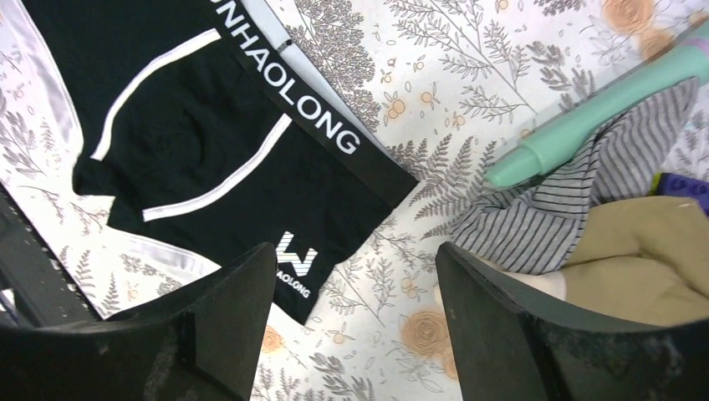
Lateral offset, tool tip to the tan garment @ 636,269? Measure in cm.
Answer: right 21.1 cm
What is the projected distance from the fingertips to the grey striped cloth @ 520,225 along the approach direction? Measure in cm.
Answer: 7.5 cm
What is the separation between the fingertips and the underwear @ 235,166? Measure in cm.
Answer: 19.4 cm
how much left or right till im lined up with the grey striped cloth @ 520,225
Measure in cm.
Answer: right 11.9 cm
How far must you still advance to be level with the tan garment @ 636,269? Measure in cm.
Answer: 5.4 cm
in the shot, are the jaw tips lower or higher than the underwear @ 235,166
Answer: lower
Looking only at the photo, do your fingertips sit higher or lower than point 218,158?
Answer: lower
